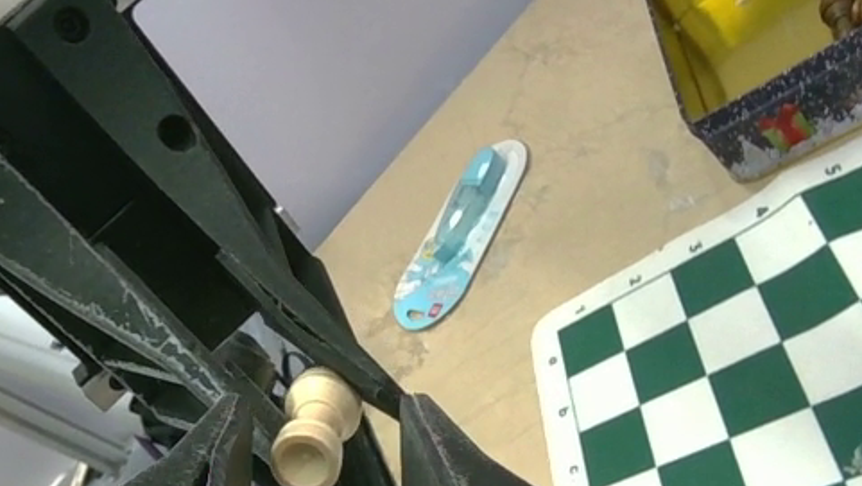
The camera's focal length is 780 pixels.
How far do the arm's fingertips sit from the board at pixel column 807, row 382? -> 28.6 centimeters
